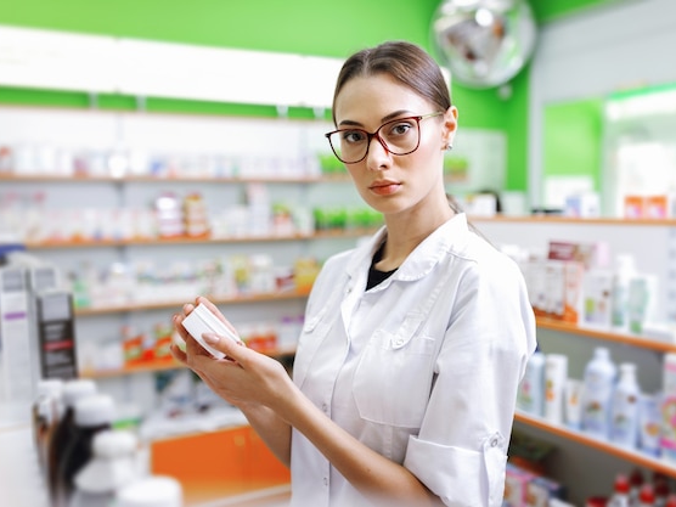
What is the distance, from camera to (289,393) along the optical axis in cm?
102

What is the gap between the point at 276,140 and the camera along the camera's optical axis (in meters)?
5.48

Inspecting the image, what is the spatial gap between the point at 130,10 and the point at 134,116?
33.8 inches

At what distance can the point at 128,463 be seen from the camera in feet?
2.22

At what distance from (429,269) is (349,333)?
203mm

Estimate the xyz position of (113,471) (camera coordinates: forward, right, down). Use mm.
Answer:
(665, -233, 226)

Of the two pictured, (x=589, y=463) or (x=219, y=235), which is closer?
(x=589, y=463)

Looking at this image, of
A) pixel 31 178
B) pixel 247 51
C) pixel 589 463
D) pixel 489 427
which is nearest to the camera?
pixel 489 427

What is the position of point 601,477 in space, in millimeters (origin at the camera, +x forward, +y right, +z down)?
(3213, 1326, 1127)

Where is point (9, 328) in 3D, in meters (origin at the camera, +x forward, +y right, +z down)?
(2.00, -1.02, 0.23)

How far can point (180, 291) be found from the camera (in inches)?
195

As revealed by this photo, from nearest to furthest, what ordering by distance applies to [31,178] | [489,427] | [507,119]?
1. [489,427]
2. [31,178]
3. [507,119]

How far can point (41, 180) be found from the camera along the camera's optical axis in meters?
4.64

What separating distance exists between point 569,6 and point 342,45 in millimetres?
2106

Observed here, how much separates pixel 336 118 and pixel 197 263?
13.5ft

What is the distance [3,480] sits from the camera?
104 centimetres

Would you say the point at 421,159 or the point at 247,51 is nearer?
the point at 421,159

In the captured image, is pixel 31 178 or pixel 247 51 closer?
pixel 31 178

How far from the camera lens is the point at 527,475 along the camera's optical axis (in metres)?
3.36

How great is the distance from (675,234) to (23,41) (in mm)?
4355

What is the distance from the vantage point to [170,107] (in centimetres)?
515

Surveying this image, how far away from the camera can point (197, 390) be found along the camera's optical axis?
5153mm

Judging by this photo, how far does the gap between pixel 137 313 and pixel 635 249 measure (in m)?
3.62
